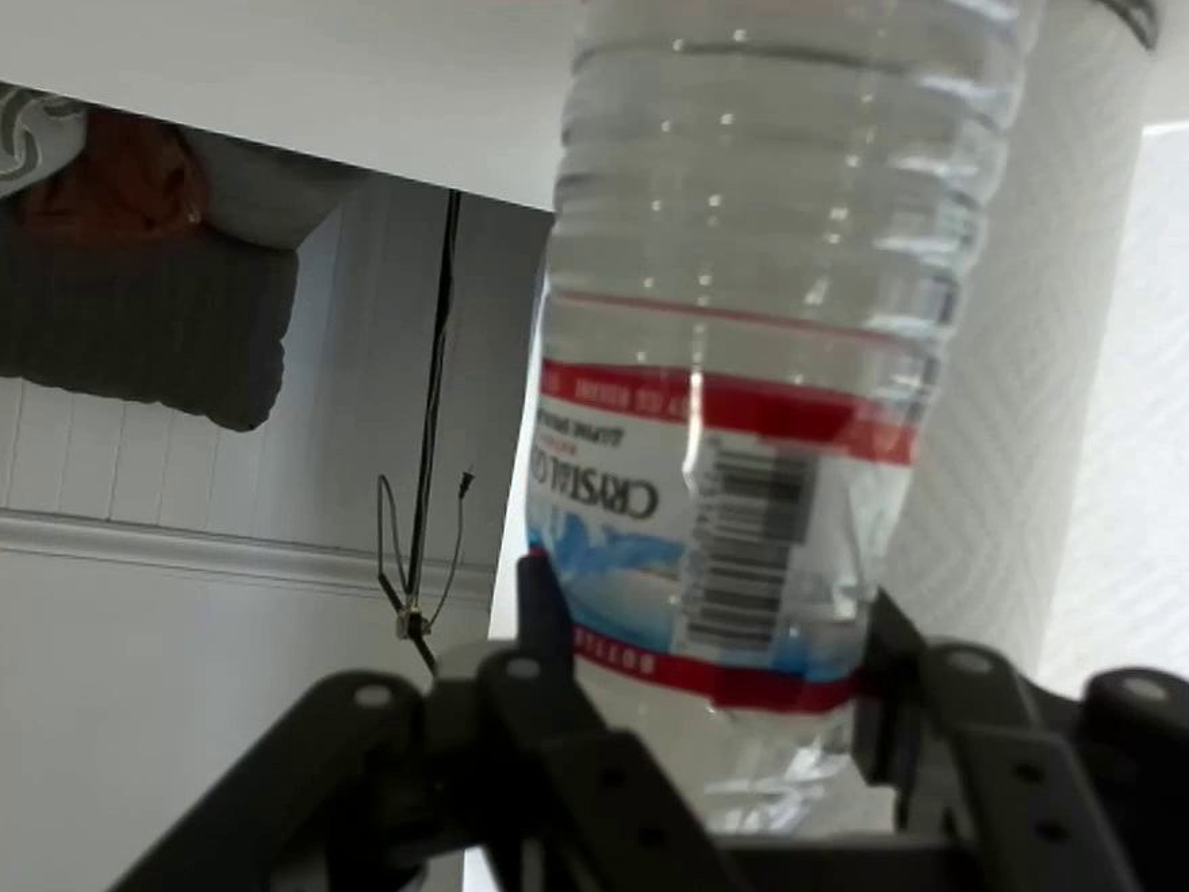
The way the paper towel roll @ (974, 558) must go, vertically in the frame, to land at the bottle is up.
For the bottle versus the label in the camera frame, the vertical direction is up.
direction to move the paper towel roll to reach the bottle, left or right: left
